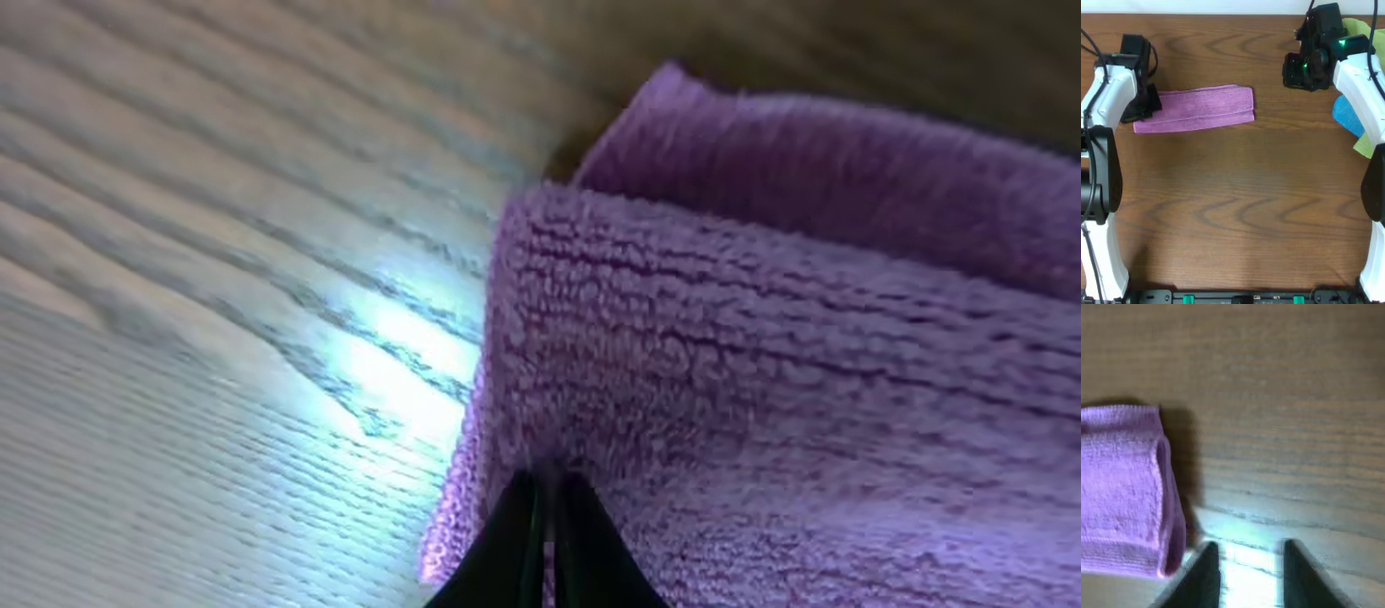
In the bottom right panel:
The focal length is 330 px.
| depth at the spot at pixel [1112, 544] | 24.2 cm |
| the spot at pixel [1150, 358] distance to camera | 21.5 cm |
| the spot at pixel [1376, 526] camera depth | 18.1 cm |
| distance camera to the spot at pixel [1105, 442] | 21.7 cm |
| the spot at pixel [1225, 396] depth from viewpoint | 20.1 cm |
| measured distance the spot at pixel [1112, 544] to the spot at pixel [1335, 515] | 16.0 cm |
